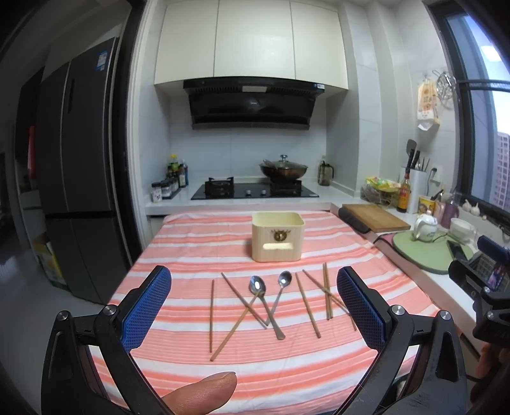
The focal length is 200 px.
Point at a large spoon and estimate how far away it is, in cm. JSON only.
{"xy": [257, 287], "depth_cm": 47.3}
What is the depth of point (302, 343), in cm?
31.6
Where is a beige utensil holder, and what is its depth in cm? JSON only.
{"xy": [277, 232], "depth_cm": 57.6}
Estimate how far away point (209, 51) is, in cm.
89.4
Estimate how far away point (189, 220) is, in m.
0.92
